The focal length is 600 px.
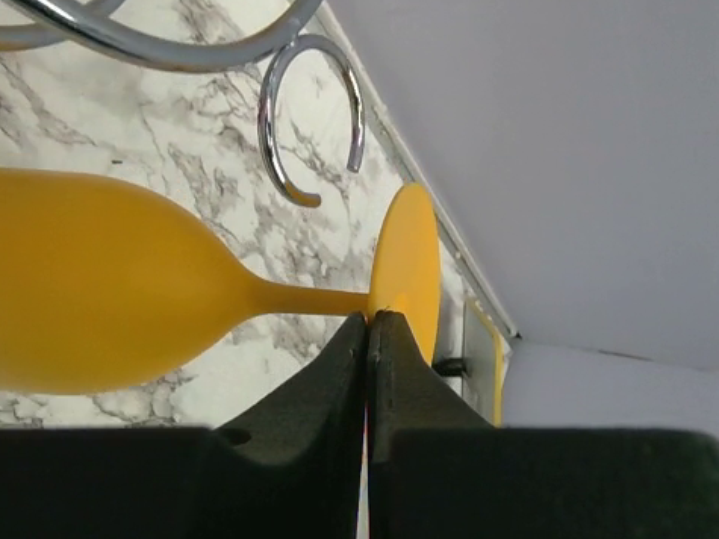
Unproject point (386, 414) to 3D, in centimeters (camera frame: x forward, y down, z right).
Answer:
(8.3, 2.0, 0.4)

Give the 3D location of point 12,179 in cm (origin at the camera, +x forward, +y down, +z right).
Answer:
(20.7, -3.1, -11.7)

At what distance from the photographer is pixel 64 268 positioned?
0.593 ft

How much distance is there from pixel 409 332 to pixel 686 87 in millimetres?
428

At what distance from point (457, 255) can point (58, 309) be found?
63.8cm

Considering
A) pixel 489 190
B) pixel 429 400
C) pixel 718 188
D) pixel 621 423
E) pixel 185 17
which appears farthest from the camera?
pixel 621 423

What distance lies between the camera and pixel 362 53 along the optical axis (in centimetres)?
55.2

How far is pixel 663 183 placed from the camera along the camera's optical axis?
54.6 cm

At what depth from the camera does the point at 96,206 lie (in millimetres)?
192

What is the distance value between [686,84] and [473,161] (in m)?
0.237

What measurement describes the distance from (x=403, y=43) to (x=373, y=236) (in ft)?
0.623

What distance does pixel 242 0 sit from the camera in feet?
1.421

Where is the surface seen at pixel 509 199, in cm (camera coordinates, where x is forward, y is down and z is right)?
(66.8, -8.1, 17.2)

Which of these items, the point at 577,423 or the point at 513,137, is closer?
the point at 513,137

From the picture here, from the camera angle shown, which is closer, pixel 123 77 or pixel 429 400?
pixel 429 400

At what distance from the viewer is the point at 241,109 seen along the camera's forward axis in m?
0.444

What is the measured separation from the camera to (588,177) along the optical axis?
0.581 metres

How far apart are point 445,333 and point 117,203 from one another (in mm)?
606

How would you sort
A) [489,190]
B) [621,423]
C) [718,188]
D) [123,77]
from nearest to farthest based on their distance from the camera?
[123,77], [718,188], [489,190], [621,423]

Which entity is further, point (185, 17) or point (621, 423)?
point (621, 423)

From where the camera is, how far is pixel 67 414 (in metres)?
0.363

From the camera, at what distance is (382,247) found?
5.91 inches

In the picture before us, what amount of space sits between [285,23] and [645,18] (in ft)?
1.213
